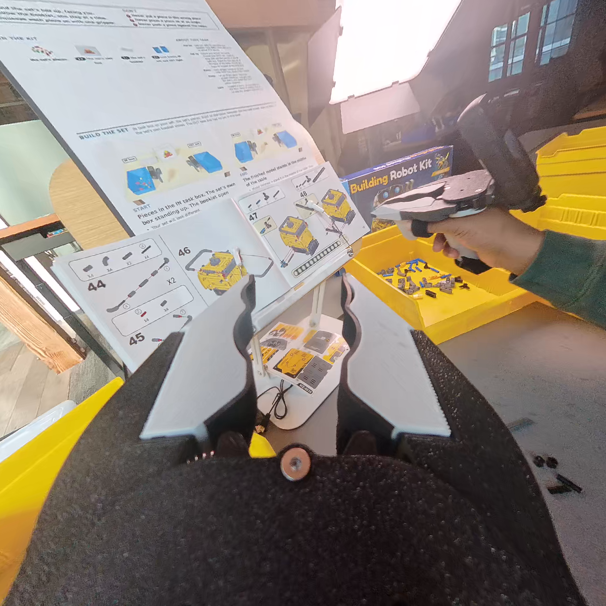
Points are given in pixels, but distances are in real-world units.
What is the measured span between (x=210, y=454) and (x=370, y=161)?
68.2 cm

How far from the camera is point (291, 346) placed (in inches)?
18.48

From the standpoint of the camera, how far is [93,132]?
246 millimetres

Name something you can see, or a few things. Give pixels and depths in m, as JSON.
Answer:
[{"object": "booklet", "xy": [210, 262], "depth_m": 0.278}]

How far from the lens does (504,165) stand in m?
0.260

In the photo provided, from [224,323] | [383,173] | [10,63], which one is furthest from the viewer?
[383,173]

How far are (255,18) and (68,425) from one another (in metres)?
4.460

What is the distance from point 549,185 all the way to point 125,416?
84.1 cm

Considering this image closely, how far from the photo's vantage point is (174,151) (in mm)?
283

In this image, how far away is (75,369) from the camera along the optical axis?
1.971 meters

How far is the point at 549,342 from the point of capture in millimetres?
354

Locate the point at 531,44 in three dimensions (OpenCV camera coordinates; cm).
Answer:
(286.5, -324.1, 318.2)

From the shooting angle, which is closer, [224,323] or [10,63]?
[224,323]

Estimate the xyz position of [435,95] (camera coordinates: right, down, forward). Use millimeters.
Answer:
(298, -467, 572)

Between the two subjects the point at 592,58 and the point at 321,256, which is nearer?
the point at 321,256

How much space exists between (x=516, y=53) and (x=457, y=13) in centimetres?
469.1

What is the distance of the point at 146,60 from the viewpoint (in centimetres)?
29.9

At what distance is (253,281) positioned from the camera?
0.136 meters
